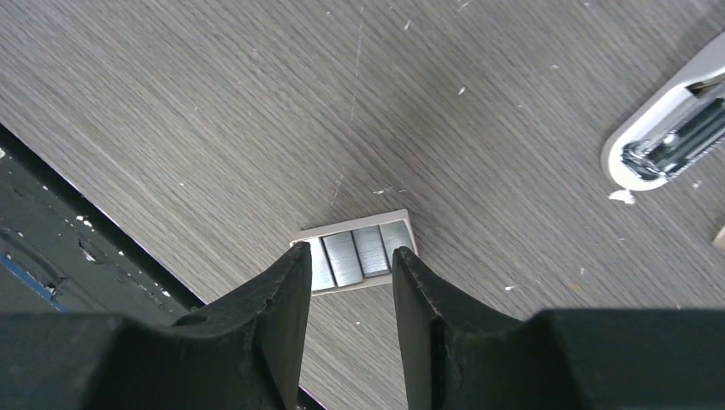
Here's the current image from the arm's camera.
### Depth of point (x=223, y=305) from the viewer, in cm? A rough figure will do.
Maybe 9cm.

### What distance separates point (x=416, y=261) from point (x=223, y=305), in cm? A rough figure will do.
Looks like 6cm.

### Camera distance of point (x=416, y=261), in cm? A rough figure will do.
Point (x=416, y=261) sits about 12cm away.

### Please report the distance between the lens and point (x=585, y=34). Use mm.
Point (x=585, y=34) sits about 141mm away.

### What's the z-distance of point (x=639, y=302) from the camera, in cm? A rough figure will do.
I'd say 17cm.

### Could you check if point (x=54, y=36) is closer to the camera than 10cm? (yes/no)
no

